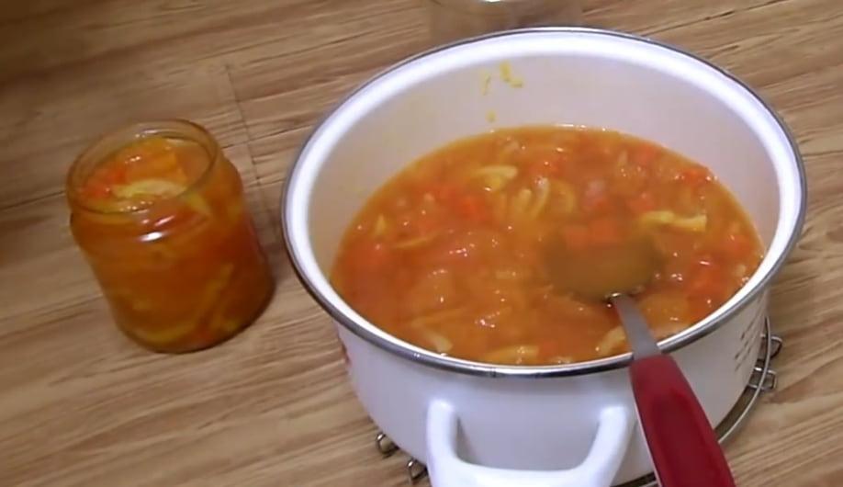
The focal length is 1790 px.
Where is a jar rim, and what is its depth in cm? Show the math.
Pixel: (134, 137)
Opposite edges: (66, 181), (213, 137)
Apparent size = √((213 - 66)² + (181 - 137)²) = 153 px
Physical size ≈ 7.6 cm
Depth = focal length × physical size / apparent size = 1790 × 7.6 / 153 = 88.9 cm
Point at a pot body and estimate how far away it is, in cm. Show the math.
Pixel: (543, 401)
Opposite edges: (370, 415), (748, 379)
Apparent size = √((748 - 370)² + (415 - 379)²) = 380 px
Physical size ≈ 15.5 cm
Depth = focal length × physical size / apparent size = 1790 × 15.5 / 380 = 73.0 cm
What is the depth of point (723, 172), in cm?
84.1
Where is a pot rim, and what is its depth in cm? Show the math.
Pixel: (553, 368)
Opposite edges: (288, 254), (803, 207)
Apparent size = √((803 - 288)² + (254 - 207)²) = 517 px
Physical size ≈ 20.2 cm
Depth = focal length × physical size / apparent size = 1790 × 20.2 / 517 = 69.9 cm
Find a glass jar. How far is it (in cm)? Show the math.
Pixel: (169, 236)
Opposite edges: (118, 131), (220, 341)
Apparent size = √((220 - 118)² + (341 - 131)²) = 233 px
Physical size ≈ 11.2 cm
Depth = focal length × physical size / apparent size = 1790 × 11.2 / 233 = 86.0 cm
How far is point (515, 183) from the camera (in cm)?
85.6
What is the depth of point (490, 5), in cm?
97.3
